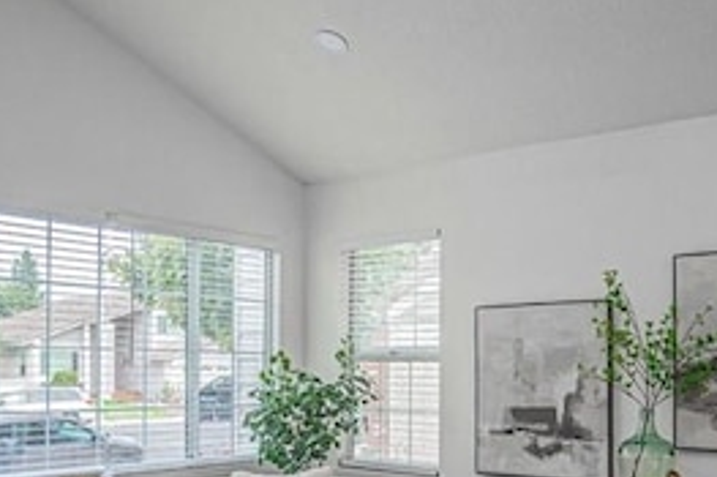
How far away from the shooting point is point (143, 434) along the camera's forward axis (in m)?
4.85

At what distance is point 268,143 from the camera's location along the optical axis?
17.9 feet

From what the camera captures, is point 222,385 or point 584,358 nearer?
point 584,358

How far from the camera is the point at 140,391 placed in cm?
487

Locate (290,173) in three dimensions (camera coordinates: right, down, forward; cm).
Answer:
(-39, -38, 569)

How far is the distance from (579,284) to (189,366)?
2224 mm

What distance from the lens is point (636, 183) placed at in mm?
4218

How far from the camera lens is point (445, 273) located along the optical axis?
16.2 ft

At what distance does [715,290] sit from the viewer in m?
3.84

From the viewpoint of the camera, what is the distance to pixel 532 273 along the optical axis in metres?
4.55

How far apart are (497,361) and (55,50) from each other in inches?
104

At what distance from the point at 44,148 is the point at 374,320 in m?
1.96

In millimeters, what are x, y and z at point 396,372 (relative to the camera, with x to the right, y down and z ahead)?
(230, 788, 5199)

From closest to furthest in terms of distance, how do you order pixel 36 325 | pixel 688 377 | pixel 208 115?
1. pixel 688 377
2. pixel 36 325
3. pixel 208 115

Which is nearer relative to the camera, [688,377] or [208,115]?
[688,377]

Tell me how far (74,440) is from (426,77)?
2.49m

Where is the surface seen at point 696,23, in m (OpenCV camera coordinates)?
(1.33, -0.84, 3.53)

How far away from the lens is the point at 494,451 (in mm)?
4567

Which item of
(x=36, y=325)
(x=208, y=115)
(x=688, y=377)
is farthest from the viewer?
(x=208, y=115)

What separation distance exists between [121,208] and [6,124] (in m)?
0.66

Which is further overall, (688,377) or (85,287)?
(85,287)

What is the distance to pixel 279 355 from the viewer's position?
5283 millimetres

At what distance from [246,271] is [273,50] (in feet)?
4.76
